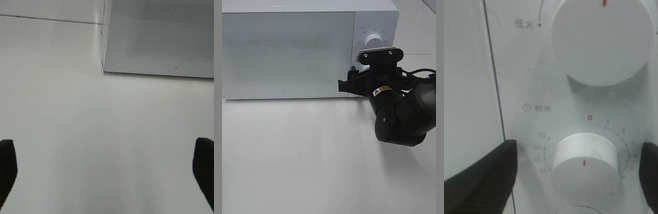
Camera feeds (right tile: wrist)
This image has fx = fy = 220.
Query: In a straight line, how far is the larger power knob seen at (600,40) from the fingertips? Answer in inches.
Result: The fingertips are 2.8 in from the larger power knob seen at (600,40).
